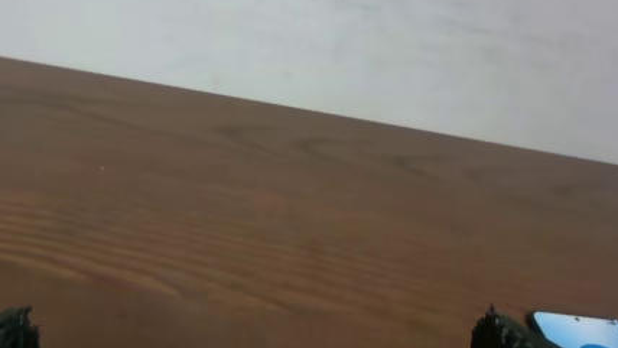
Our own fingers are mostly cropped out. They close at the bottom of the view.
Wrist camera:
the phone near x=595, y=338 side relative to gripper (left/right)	right
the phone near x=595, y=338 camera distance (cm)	33.8
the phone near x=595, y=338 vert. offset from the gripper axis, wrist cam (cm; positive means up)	-18.6
